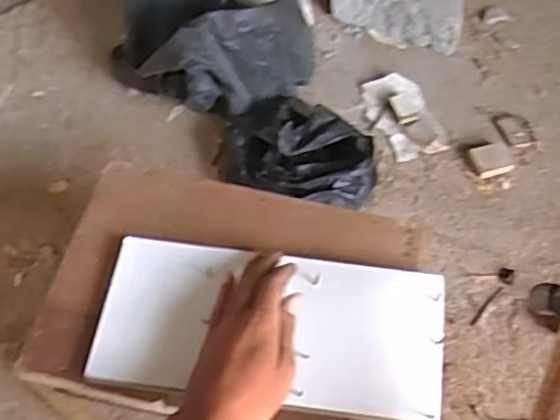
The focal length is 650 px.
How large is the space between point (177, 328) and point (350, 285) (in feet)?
0.500

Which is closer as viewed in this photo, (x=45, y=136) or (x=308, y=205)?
(x=308, y=205)

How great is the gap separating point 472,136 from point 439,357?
1.623 ft

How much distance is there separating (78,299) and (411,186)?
49.7cm

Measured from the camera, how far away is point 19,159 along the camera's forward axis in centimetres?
90.0

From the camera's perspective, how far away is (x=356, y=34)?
41.25 inches

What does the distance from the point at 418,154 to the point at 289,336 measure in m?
0.504

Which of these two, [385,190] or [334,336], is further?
[385,190]

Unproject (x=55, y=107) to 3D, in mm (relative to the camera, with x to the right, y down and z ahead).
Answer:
(-324, -147, 954)

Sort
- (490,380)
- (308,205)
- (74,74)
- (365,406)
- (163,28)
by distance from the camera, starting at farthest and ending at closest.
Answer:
(74,74)
(163,28)
(490,380)
(308,205)
(365,406)

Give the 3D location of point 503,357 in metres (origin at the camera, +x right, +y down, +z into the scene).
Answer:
(0.276, 0.182, 0.779)

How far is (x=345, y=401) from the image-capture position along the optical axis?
19.92 inches

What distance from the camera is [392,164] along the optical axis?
0.916 m

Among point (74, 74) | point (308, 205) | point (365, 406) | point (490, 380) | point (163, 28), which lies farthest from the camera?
point (74, 74)

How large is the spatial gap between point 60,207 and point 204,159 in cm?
20.3

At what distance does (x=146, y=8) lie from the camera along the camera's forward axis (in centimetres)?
85.6

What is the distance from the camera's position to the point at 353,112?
0.958 metres

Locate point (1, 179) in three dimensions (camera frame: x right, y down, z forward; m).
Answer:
(-0.372, -0.039, 0.881)

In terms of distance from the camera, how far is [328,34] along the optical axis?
1.042 meters

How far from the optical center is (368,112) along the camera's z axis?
96.4cm

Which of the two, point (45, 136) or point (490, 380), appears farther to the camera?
point (45, 136)

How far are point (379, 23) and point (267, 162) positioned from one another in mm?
341

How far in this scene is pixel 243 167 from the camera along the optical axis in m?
0.846
